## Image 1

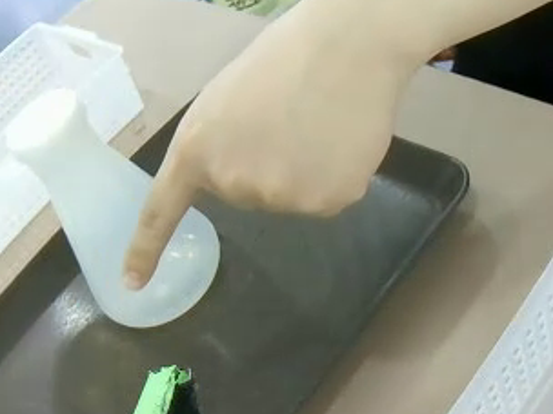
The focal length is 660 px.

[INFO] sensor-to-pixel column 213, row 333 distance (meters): 0.457
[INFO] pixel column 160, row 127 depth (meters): 0.581
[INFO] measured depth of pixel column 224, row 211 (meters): 0.528
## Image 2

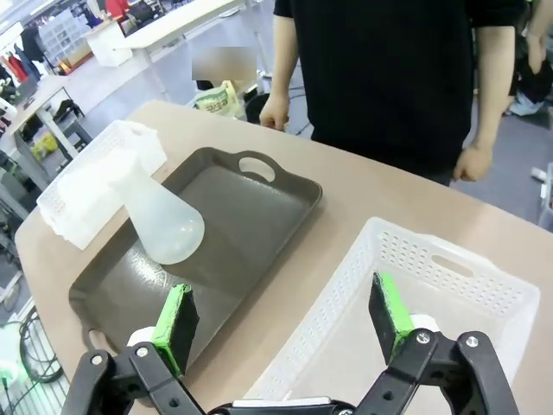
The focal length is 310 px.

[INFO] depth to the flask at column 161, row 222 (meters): 0.406
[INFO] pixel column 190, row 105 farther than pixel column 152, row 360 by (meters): 2.087
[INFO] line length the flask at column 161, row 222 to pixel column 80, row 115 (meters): 4.022
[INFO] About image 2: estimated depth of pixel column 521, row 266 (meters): 0.320
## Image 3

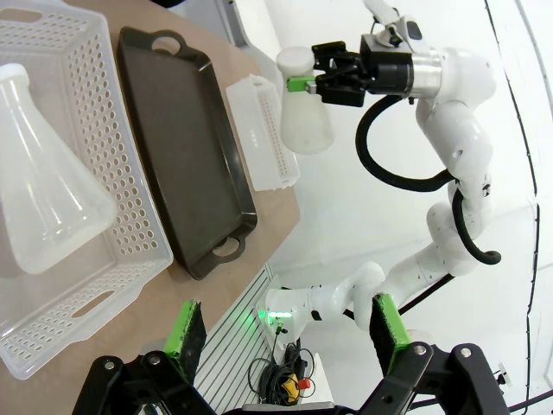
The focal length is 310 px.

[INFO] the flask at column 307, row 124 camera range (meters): 0.467
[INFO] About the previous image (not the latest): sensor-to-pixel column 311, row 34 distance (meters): 0.473
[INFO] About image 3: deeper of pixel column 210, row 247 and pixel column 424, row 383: pixel column 210, row 247
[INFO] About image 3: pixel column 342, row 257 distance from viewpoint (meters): 1.861
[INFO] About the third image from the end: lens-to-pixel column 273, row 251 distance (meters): 0.484
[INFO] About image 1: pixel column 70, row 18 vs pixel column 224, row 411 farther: pixel column 70, row 18
